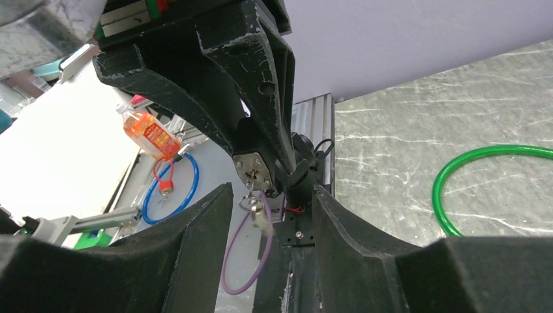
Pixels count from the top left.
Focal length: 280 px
Compare the spot at (23, 132) with the spot at (338, 236): which one is closer to the camera?
The spot at (338, 236)
Compare the spot at (303, 289) with the spot at (145, 33): which one is closer to the camera?
The spot at (145, 33)
Compare the spot at (172, 173) with the spot at (527, 90): which one is closer to the camera?
The spot at (527, 90)
What's the distance to the spot at (137, 128) from the camera position?
0.755 meters
